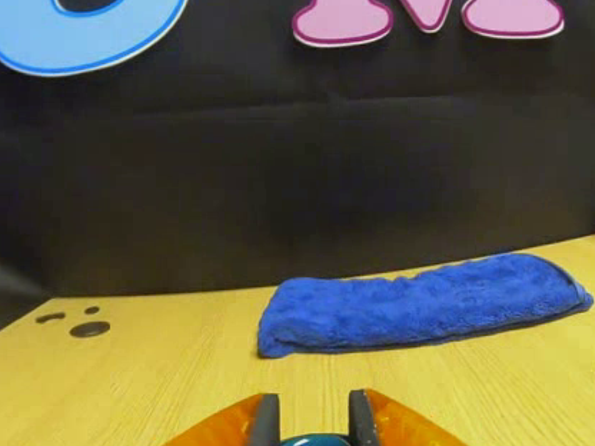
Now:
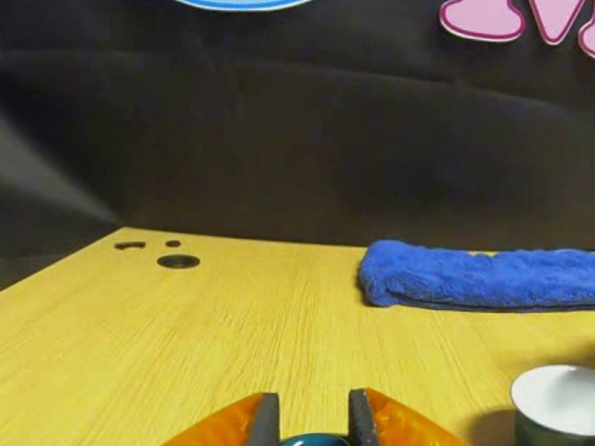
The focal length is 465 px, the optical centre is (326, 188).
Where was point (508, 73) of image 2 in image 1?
[388, 75]
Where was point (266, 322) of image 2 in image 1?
[148, 391]
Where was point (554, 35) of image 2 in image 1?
[431, 21]
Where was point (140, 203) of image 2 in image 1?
[61, 274]
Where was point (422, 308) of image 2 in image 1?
[318, 354]
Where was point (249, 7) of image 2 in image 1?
[94, 66]
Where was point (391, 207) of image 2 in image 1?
[295, 241]
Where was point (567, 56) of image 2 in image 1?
[453, 41]
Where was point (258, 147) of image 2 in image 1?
[142, 204]
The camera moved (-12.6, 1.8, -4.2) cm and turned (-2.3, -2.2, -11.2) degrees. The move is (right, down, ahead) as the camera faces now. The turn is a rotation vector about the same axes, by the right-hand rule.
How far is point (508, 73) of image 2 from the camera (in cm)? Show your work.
In image 1: (388, 75)
Lens distortion: too large to triangulate
Depth by eye ≈ 60.9 cm
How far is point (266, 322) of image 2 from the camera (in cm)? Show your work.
In image 1: (148, 391)
Lens distortion: too large to triangulate
Depth by eye ≈ 41.0 cm
